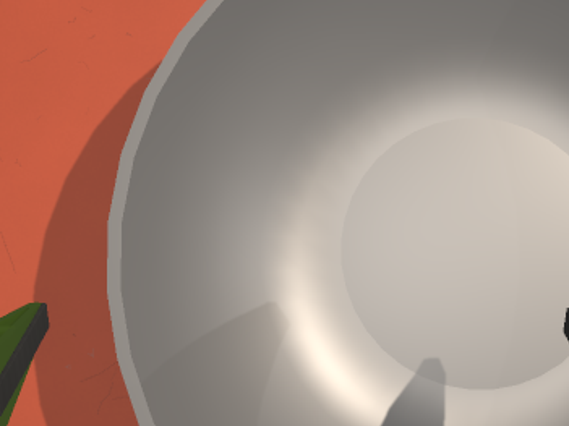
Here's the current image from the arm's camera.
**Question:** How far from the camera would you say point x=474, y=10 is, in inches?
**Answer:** Point x=474, y=10 sits about 7.6 inches away.

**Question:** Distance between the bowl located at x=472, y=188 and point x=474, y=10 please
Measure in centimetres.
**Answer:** That's roughly 4.6 centimetres.

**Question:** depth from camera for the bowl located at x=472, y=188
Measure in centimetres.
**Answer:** Approximately 20.1 centimetres.

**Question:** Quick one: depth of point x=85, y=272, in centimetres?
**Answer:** It's 21.4 centimetres away.

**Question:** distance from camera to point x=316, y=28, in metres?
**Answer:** The depth is 0.189 metres.

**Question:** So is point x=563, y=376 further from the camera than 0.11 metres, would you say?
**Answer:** Yep

